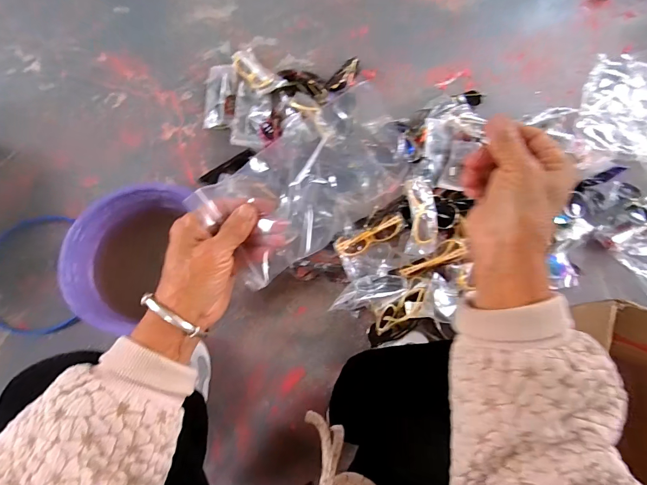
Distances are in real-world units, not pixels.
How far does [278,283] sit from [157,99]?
58.7cm

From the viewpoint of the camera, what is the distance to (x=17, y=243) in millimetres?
744

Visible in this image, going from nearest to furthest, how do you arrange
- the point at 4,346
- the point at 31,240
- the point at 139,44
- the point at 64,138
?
the point at 4,346 < the point at 31,240 < the point at 64,138 < the point at 139,44

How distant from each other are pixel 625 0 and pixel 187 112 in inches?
57.44

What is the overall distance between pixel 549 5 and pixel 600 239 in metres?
0.85

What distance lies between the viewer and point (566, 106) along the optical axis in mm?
948

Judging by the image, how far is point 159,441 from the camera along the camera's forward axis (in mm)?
249

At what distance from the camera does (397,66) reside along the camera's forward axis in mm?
954

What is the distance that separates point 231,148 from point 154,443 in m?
0.72

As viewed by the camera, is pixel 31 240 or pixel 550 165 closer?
pixel 550 165

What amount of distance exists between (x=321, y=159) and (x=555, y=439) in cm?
69.3

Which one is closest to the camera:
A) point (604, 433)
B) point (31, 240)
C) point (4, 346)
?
point (604, 433)

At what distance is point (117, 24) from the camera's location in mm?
980

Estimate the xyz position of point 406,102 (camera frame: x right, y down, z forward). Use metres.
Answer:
(0.217, -0.368, 0.929)

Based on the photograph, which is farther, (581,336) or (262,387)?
(262,387)

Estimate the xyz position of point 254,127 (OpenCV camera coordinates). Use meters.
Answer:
(-0.171, -0.285, 0.870)

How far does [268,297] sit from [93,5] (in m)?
1.00

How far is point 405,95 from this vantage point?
933 mm

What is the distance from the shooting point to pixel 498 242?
0.26 meters

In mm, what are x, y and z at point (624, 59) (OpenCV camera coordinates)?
(843, -515, 1012)

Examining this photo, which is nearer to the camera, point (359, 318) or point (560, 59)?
point (359, 318)

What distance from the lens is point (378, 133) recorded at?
2.908 ft

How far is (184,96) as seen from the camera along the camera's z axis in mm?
915
